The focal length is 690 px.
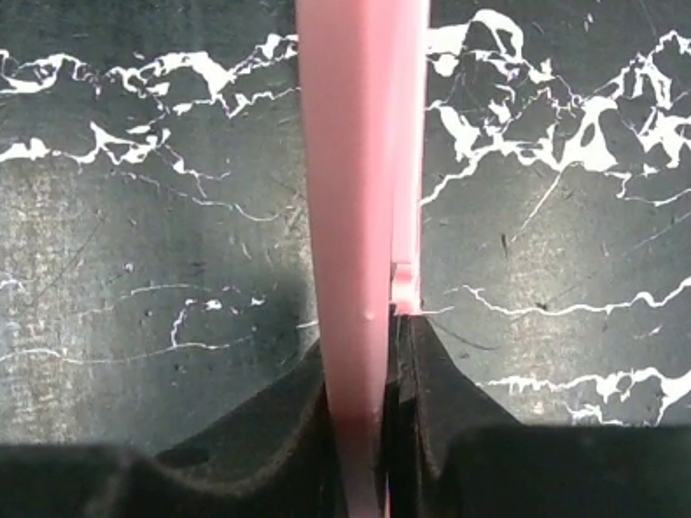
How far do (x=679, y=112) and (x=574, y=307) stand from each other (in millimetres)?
86

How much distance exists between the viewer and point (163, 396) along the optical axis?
0.729ft

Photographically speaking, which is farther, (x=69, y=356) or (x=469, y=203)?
(x=469, y=203)

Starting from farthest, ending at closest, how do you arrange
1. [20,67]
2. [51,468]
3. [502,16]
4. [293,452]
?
[502,16]
[20,67]
[293,452]
[51,468]

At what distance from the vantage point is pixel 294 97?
226 millimetres

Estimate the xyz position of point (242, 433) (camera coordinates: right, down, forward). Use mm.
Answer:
(-12, 20, 82)

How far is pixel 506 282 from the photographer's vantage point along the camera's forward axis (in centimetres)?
24.2

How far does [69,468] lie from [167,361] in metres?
0.194

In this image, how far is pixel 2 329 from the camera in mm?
213

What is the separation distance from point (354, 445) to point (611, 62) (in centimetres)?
20.1

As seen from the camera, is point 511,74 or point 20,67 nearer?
point 20,67

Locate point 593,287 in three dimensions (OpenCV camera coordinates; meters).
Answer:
(0.092, 0.011, 0.248)

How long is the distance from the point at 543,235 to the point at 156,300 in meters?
0.133

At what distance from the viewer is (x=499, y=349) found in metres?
0.242

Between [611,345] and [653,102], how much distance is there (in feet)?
0.307

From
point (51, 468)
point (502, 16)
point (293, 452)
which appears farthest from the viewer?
point (502, 16)

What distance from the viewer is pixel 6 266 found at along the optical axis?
0.212 meters

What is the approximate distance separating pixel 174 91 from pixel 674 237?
188mm

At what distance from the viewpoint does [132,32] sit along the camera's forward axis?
0.707 feet

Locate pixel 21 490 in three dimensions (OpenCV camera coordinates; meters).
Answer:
(-0.015, 0.011, 0.033)

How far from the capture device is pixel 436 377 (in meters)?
0.102

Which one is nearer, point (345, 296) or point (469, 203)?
point (345, 296)

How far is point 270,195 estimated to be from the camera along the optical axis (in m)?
0.225
